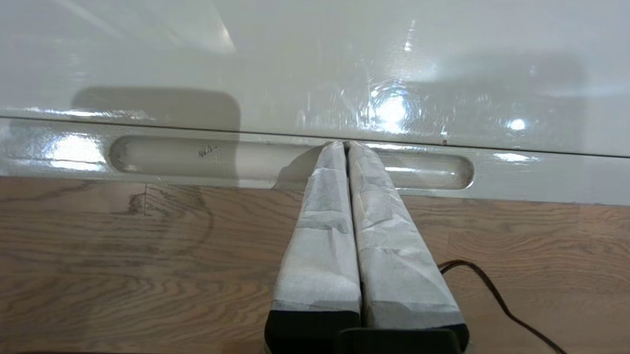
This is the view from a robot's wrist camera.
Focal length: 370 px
### How far off is the point at [590, 292] from whoever took this picture?
84.2 centimeters, roughly.

### Please tell me the depth of the point at [586, 343] as seen from the camera.
About 85.2 centimeters from the camera.

### camera to the point at [259, 311] distance pls
It's 76.0 centimeters away.

### What's the distance to the point at [515, 272] from the camera position?
Approximately 81.7 centimeters.

